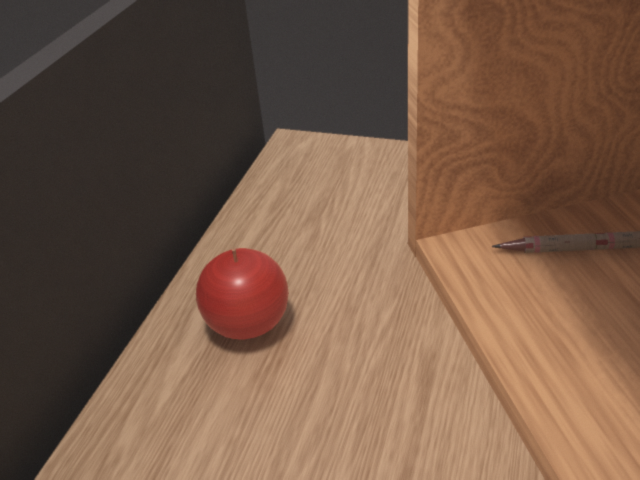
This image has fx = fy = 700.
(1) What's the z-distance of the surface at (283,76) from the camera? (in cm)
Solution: 222.9cm
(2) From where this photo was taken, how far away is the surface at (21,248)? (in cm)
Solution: 41.6cm
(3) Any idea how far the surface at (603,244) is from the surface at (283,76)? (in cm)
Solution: 182.4cm
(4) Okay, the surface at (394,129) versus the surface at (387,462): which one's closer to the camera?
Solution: The surface at (387,462)
